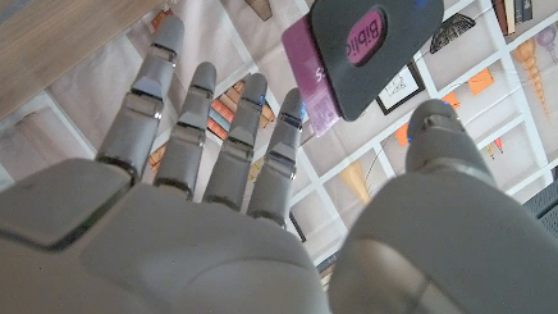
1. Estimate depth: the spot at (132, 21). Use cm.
around 47.9 centimetres
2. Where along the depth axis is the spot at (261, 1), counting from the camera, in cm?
around 55.5 centimetres
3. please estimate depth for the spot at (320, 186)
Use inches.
around 27.0 inches
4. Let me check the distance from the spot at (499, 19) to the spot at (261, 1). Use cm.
around 53.2 centimetres
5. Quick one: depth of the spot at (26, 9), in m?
around 0.262 metres
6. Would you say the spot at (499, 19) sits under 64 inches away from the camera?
yes
